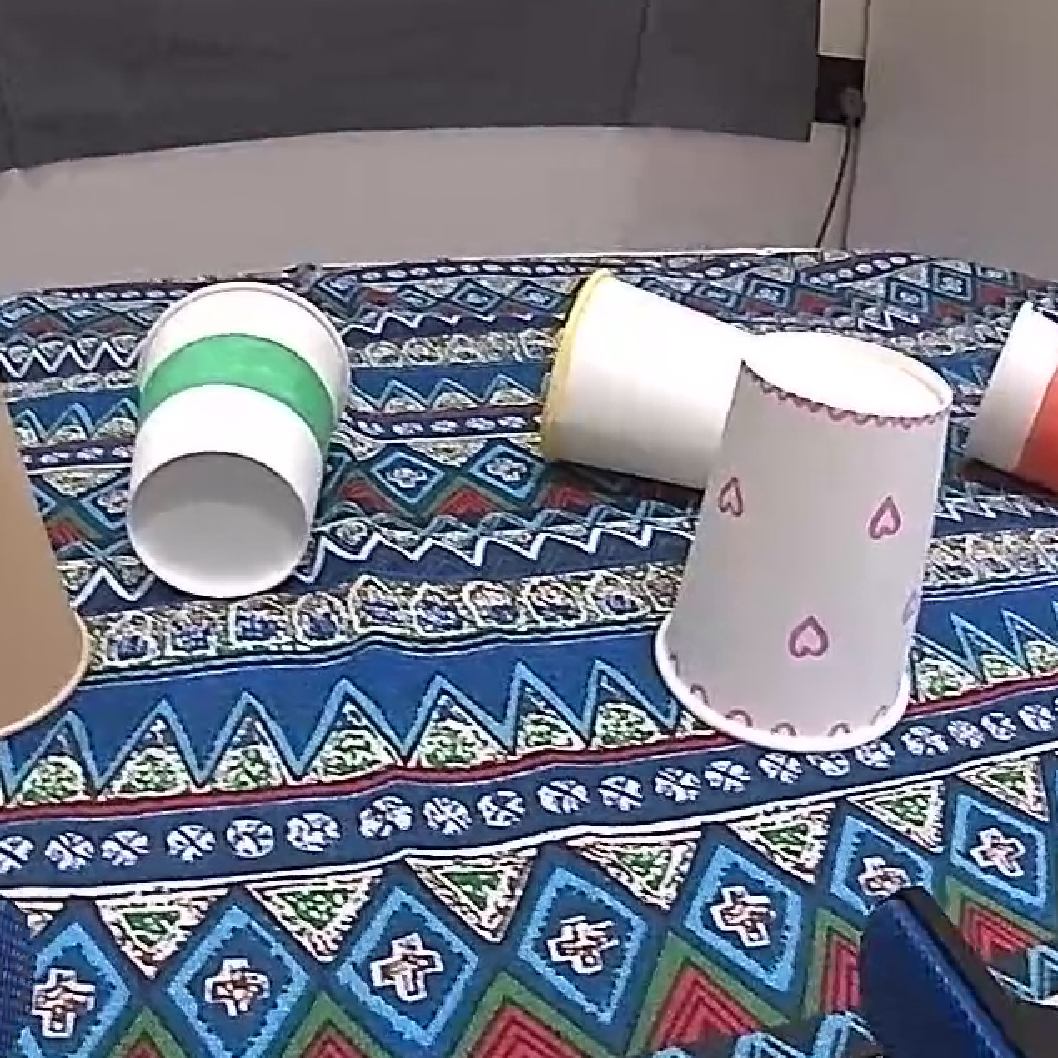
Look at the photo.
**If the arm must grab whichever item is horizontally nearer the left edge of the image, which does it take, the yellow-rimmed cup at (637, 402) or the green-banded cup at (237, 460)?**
The green-banded cup.

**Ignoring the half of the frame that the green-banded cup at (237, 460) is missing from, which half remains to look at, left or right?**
Left.

